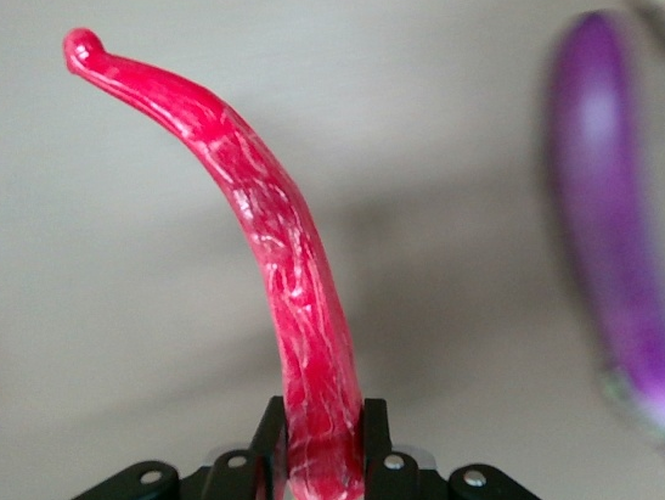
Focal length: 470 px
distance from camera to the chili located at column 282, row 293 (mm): 129
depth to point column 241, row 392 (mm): 261
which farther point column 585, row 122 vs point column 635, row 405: point column 635, row 405
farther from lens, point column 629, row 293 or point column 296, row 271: point column 629, row 293
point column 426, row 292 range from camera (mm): 252
